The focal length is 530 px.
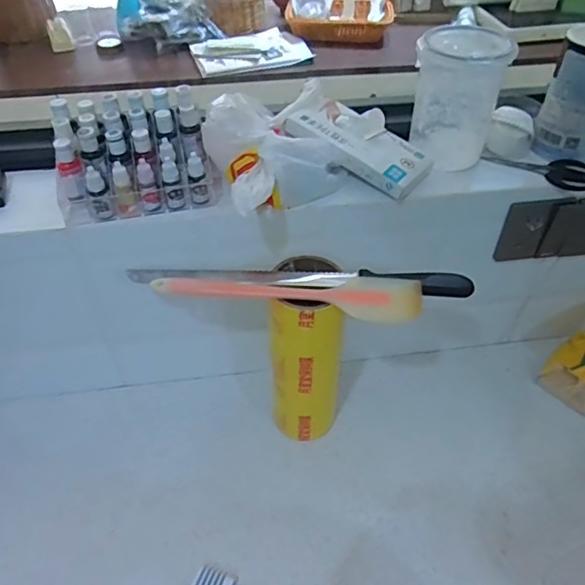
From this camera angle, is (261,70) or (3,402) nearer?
(3,402)

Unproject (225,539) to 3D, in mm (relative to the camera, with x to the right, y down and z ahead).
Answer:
(-80, 296, 628)

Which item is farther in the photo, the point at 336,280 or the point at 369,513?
the point at 369,513

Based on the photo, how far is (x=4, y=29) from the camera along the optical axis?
1.352 meters

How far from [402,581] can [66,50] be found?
4.492 ft

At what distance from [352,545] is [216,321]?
326 mm

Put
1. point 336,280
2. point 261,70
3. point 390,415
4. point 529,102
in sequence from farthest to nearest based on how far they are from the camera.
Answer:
1. point 261,70
2. point 390,415
3. point 529,102
4. point 336,280

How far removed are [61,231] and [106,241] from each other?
0.048 m

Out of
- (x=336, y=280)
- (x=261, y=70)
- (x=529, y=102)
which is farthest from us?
(x=261, y=70)

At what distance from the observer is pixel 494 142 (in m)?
0.660

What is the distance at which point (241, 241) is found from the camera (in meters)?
0.621

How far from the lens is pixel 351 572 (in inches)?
23.80

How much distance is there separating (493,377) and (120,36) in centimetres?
121.0

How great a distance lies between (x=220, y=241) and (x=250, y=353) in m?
0.215

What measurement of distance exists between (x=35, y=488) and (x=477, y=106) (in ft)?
2.356

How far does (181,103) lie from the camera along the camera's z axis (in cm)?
58.4

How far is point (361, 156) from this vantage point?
0.602 m

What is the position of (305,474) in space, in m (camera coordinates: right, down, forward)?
(0.017, 0.237, 0.684)

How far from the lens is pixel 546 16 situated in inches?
56.76

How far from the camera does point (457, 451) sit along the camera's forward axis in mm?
720

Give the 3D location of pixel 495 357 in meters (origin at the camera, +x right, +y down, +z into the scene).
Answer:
(0.321, 0.102, 0.831)

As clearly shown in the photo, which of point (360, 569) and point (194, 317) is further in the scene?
point (194, 317)

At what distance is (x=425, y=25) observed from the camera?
141.0 centimetres
